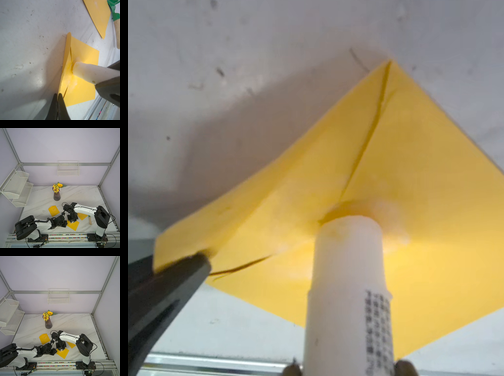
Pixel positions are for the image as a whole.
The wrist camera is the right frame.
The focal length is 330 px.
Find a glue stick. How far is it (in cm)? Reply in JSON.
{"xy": [349, 272], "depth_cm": 9.6}
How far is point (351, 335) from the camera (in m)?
0.09
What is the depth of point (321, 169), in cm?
10.1
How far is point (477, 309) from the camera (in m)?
0.15
